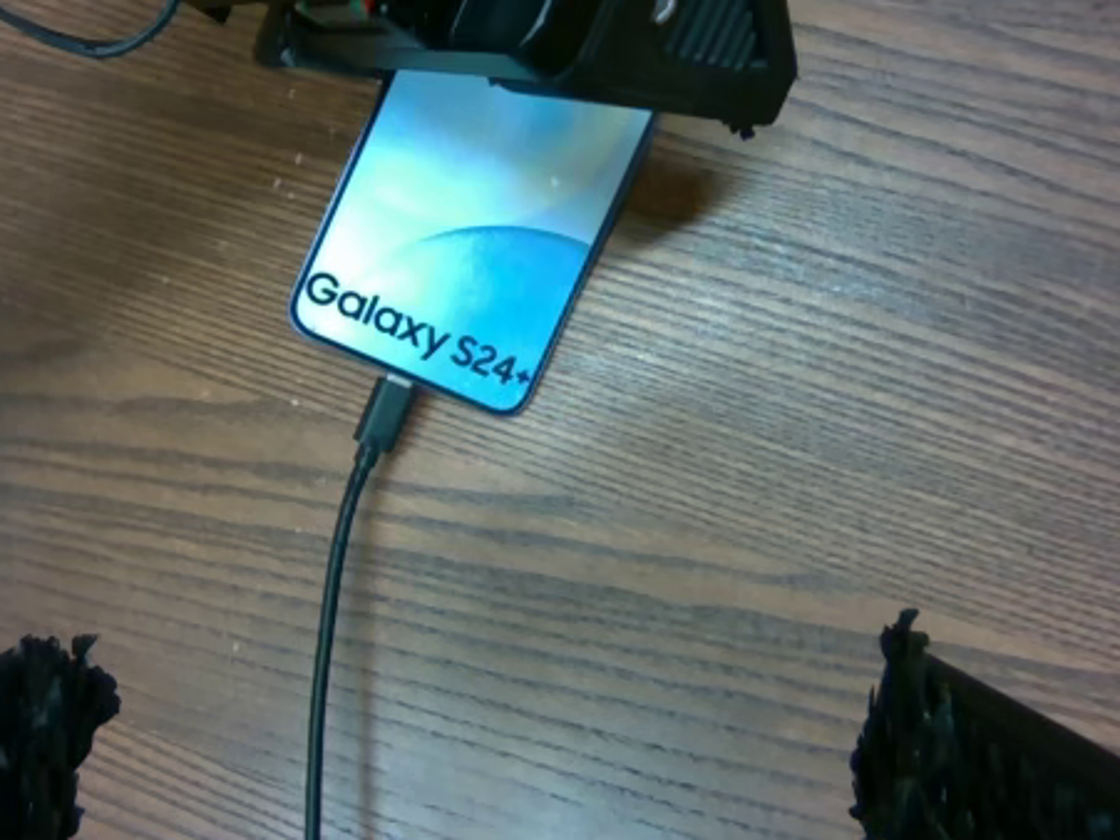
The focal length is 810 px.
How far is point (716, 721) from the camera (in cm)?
23.3
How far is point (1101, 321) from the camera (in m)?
0.217
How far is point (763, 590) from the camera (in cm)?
23.2
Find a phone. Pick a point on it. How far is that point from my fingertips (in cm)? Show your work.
Where the fingertips would meet: at (485, 687), depth ≈ 9.5 cm
Phone: at (475, 207), depth ≈ 24.0 cm
Forward = object depth - fingertip depth = 24.0 - 9.5 = 14.5 cm
Right of the fingertips ≈ -0.3 cm
Down from the fingertips ≈ -8.9 cm
Straight-line distance = √(forward² + right² + down²) = √(14.5² + (-0.3)² + (-8.9)²) = 17.0 cm
